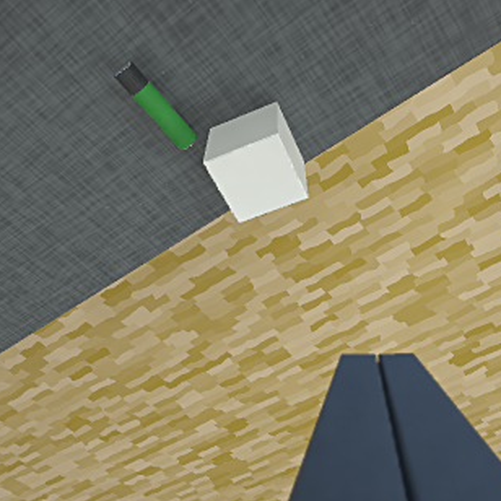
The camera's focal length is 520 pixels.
<question>Which way to the battery from the tool tip, left or right?</question>
<answer>Left</answer>
<question>my fingertips and the cube at (256, 163), less than 20 centimeters apart?</question>
<answer>Yes</answer>
<question>If the jaws kept going straight ahead, would they pass within 3 centimeters of the surface at (182, 147)?</question>
<answer>No</answer>
<question>I need the approach-axis distance from the fingertips to the battery. Use cm.</question>
<answer>15.4 centimeters</answer>
